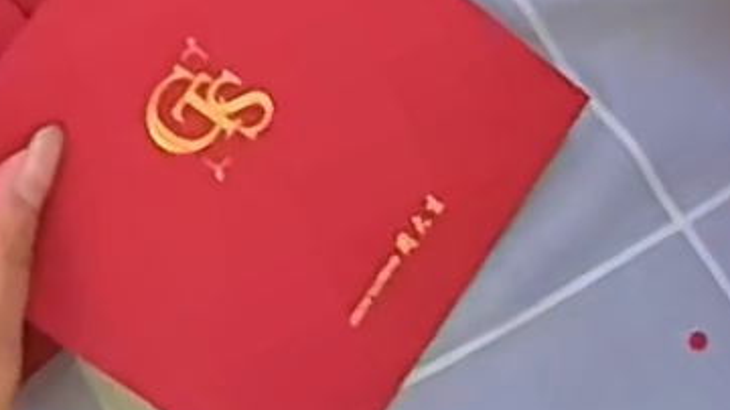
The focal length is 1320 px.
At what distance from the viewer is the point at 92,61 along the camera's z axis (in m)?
0.338

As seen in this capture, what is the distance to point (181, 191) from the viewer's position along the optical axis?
34.9 centimetres

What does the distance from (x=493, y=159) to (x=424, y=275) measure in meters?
0.038

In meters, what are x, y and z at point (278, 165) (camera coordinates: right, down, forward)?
(-0.023, -0.011, 0.356)

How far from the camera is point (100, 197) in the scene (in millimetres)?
342

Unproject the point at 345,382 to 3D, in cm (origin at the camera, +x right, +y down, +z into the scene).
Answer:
(-0.5, 4.8, 36.1)

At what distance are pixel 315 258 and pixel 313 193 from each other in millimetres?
18

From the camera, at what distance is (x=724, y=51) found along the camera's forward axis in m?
0.392

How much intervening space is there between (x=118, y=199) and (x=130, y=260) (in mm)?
16

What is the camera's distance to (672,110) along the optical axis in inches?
15.29

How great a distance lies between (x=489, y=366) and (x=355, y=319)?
0.040 m

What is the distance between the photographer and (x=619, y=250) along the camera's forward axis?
38.0 centimetres

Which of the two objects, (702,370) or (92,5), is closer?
(92,5)

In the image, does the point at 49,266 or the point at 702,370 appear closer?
the point at 49,266

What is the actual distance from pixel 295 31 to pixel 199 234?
2.36 inches

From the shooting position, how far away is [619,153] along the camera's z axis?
0.385 m

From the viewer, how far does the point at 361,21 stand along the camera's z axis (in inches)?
14.03

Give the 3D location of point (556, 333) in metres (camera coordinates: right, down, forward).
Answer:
(0.053, 0.036, 0.372)

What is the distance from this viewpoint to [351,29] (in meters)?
0.356

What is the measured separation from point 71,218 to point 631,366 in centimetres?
15.9
